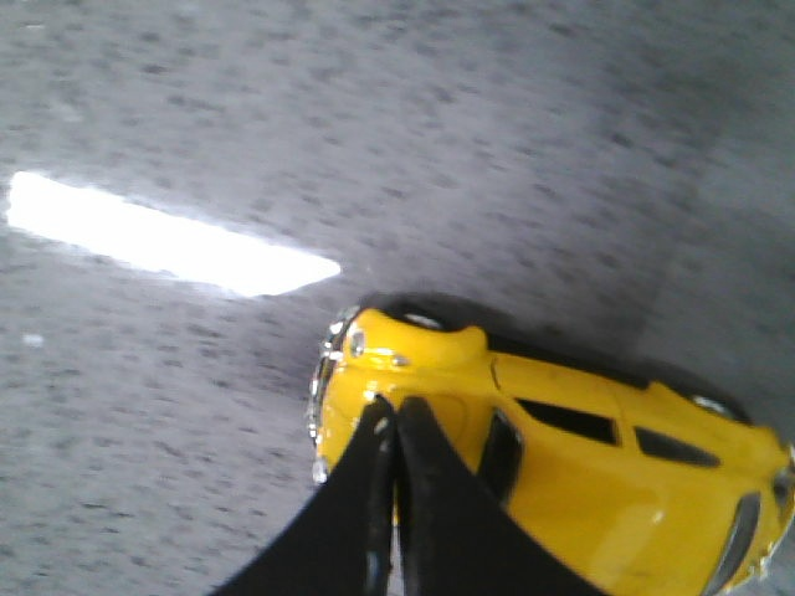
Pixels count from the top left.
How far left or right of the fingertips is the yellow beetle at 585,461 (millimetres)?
34 mm to the right
